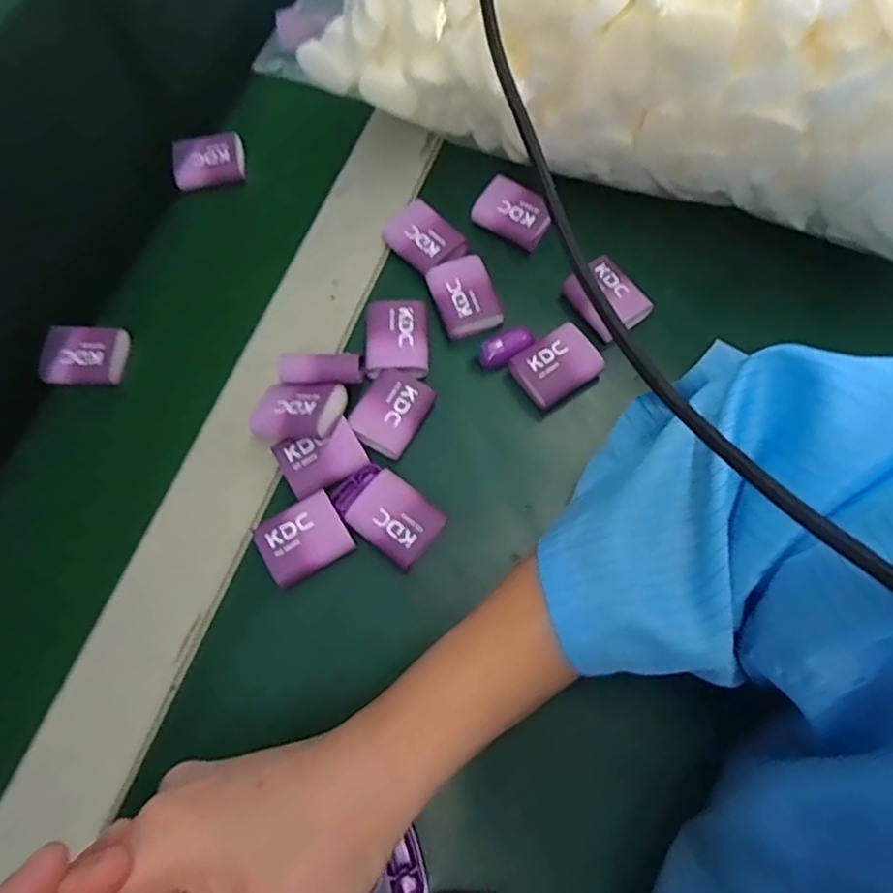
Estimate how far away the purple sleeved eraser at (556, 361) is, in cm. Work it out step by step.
Edge pixels: (522, 389), (591, 342)
Physical span ≈ 4.6 cm
Span in pixels = sqrt((591 - 522)^2 + (389 - 342)^2) = 83 px
Focal length ≈ 630 px
Depth = focal length * physical span / span in pixels = 630 * 4.6 / 83 = 34.9 cm
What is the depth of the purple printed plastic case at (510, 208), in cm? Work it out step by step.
Edge pixels: (479, 195), (546, 231)
Physical span ≈ 4.6 cm
Span in pixels = sqrt((546 - 479)^2 + (231 - 195)^2) = 76 px
Depth = focal length * physical span / span in pixels = 630 * 4.6 / 76 = 38.1 cm
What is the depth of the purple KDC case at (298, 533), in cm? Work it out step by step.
Edge pixels: (264, 562), (340, 517)
Physical span ≈ 4.4 cm
Span in pixels = sqrt((340 - 264)^2 + (562 - 517)^2) = 88 px
Depth = focal length * physical span / span in pixels = 630 * 4.4 / 88 = 31.5 cm
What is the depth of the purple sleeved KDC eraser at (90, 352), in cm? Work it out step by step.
Edge pixels: (39, 356), (128, 356)
Physical span ≈ 5.1 cm
Span in pixels = 128 - 39 = 89 px
Depth = focal length * physical span / span in pixels = 630 * 5.1 / 89 = 36.1 cm
